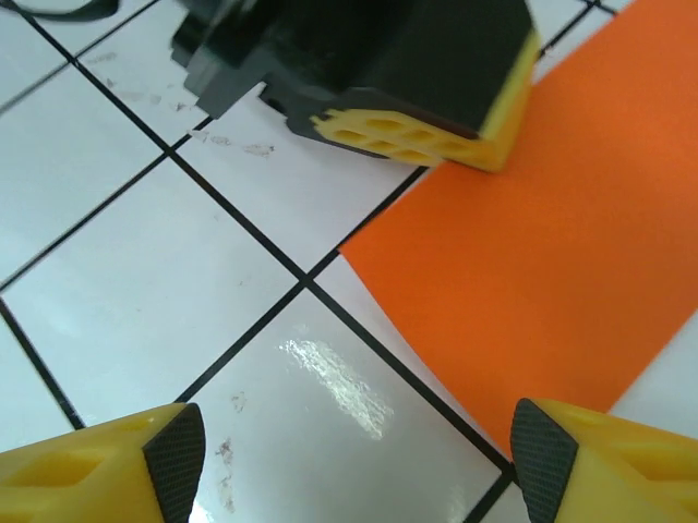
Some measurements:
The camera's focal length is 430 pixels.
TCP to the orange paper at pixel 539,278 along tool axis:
7.2 centimetres
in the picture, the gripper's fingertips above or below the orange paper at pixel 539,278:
Below
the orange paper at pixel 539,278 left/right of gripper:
Right
